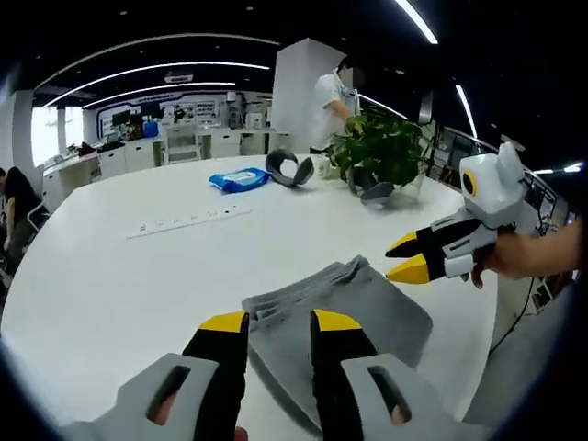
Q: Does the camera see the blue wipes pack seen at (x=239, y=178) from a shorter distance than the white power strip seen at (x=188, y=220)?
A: No
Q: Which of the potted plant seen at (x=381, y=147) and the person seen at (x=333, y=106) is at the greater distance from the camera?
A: person
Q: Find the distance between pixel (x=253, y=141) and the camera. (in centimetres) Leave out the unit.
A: 386.1
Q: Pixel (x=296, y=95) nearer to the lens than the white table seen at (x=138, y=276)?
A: No
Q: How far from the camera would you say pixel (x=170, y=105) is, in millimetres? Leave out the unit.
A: 4142
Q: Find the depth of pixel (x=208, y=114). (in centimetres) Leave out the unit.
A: 487.7
